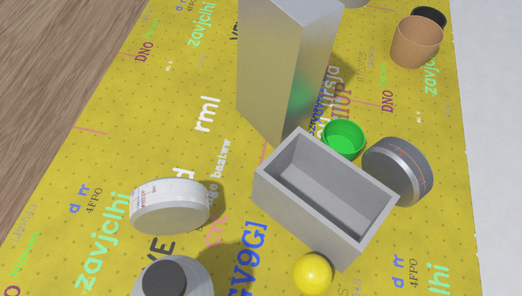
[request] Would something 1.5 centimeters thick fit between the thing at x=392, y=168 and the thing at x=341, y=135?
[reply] No
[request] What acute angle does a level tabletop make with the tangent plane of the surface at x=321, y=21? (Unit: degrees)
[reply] 89
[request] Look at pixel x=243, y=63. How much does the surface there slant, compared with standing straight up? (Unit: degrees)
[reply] 0
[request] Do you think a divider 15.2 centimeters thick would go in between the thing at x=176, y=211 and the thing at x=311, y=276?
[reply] No
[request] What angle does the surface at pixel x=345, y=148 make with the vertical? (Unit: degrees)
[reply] 90
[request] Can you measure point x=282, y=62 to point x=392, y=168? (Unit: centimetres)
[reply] 17.8
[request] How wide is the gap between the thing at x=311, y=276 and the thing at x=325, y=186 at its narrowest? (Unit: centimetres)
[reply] 0.8
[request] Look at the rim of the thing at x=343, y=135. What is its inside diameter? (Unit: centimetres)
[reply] 5.4
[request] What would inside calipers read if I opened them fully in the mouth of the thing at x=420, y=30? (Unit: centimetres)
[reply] 7.0
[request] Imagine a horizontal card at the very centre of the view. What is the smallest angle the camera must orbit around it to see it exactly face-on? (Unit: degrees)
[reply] 33
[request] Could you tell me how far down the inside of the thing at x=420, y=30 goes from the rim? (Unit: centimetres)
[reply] 4.9
